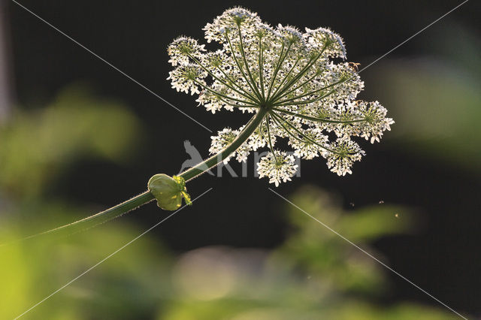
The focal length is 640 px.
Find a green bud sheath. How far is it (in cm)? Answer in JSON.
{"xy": [168, 191], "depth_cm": 40.7}
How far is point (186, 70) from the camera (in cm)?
53.0
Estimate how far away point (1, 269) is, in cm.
39.9
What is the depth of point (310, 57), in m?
0.494
